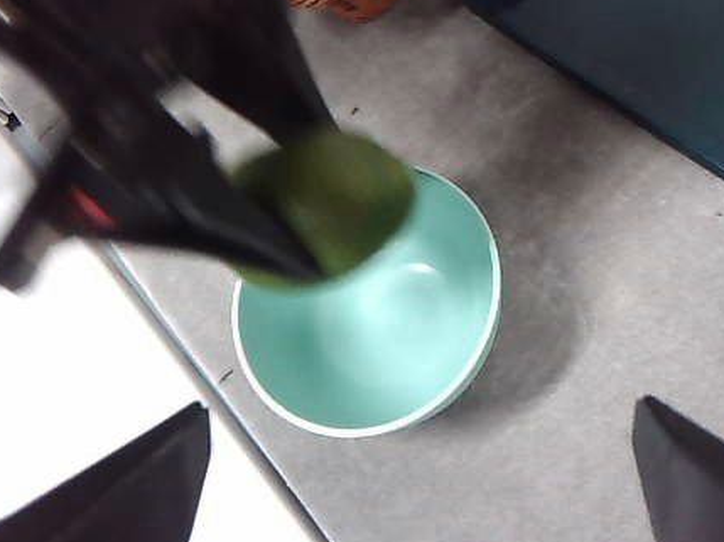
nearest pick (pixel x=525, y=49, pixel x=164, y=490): pixel x=164, y=490
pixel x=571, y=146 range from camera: 0.37 m
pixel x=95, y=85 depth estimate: 0.19 m
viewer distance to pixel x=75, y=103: 0.20 m
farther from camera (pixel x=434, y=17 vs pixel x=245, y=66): pixel x=434, y=17
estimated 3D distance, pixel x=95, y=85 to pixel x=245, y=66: 0.06 m
